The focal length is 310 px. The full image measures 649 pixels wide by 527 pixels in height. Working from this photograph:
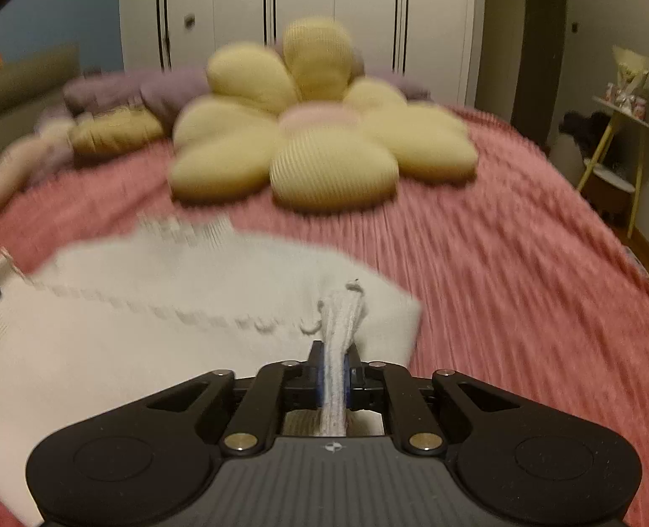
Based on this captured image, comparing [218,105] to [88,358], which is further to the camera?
[218,105]

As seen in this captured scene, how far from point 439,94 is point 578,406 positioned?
6.664 ft

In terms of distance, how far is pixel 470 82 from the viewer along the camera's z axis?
1.60 metres

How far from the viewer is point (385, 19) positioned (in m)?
1.45

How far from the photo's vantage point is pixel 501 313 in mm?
216

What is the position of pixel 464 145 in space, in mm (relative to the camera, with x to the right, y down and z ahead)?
(194, -166, 385)

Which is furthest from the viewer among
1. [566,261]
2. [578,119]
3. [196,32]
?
[196,32]

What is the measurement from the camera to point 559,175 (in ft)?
1.54

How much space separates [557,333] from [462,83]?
6.503ft

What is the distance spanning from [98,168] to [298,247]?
640 mm

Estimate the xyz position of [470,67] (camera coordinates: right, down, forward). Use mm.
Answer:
(900, -1241, 1534)

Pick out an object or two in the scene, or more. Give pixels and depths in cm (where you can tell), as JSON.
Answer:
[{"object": "small side table", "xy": [610, 177]}, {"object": "yellow flower-shaped cushion", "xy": [316, 130], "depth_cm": 38.9}]

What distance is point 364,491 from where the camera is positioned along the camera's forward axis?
42 millimetres

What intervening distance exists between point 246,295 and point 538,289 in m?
0.25

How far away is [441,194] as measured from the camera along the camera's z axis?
35.8 cm

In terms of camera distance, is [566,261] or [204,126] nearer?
[566,261]

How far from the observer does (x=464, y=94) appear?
1.66 m

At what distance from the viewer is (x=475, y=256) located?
271mm
